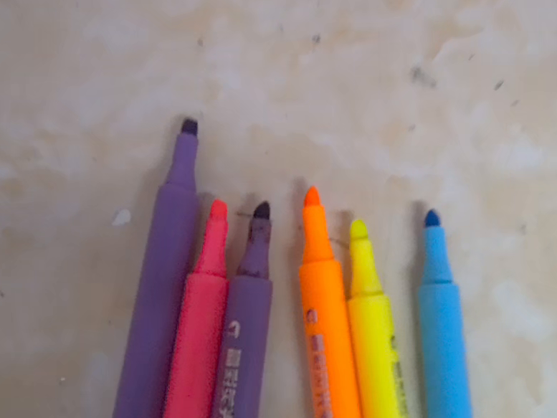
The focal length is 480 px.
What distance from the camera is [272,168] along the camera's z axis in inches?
7.24

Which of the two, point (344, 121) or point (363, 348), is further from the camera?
point (344, 121)

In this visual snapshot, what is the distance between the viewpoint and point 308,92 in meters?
0.192

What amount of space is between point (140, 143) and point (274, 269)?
0.221 ft

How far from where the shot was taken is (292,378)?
165 millimetres

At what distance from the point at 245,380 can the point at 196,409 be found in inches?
0.68

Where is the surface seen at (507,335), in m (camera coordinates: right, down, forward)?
(0.084, 0.043, 0.168)

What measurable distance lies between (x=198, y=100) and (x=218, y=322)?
8.1 centimetres

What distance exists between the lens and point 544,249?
17.5 cm

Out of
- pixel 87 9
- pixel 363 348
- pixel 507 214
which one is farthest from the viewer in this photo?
pixel 87 9

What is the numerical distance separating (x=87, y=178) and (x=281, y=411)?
0.344ft

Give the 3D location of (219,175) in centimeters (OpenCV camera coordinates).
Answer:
(-2.1, -1.1, 18.4)

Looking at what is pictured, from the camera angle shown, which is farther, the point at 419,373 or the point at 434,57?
the point at 434,57

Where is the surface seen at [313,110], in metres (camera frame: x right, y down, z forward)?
(0.015, -0.036, 0.190)

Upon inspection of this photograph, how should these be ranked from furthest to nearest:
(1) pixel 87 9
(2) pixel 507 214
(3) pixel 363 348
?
1. (1) pixel 87 9
2. (2) pixel 507 214
3. (3) pixel 363 348

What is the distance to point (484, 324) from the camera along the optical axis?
169 mm

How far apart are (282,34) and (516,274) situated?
127mm

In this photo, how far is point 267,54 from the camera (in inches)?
7.70

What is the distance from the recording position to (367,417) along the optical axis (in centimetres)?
15.2

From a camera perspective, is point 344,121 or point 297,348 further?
point 344,121

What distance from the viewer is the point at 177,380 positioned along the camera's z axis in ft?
0.506

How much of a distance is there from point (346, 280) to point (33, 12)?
0.513 ft

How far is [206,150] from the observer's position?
7.32 inches
